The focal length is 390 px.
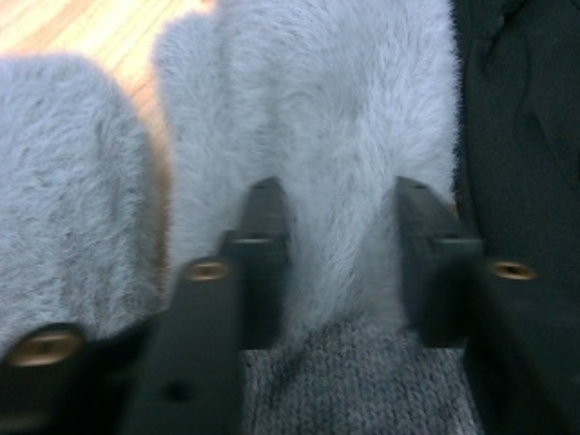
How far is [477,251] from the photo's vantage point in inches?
3.07

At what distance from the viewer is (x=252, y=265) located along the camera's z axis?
0.080m

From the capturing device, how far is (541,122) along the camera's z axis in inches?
4.77

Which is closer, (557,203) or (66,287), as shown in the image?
(66,287)

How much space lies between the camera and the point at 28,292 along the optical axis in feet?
0.277

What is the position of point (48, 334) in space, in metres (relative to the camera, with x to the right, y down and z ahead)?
(-0.038, 0.018, 0.063)

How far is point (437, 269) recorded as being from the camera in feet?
0.249

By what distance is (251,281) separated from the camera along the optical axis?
0.263 feet

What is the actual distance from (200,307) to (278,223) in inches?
1.05

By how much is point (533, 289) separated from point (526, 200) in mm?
57

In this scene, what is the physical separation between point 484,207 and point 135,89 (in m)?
0.128

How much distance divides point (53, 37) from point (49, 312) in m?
0.122

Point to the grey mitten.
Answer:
(325, 118)

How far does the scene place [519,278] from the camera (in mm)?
71

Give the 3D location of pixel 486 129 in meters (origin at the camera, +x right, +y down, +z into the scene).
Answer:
(0.062, -0.028, 0.120)

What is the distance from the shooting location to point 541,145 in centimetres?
11.9

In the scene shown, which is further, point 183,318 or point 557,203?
point 557,203

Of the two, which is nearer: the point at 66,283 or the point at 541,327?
the point at 541,327
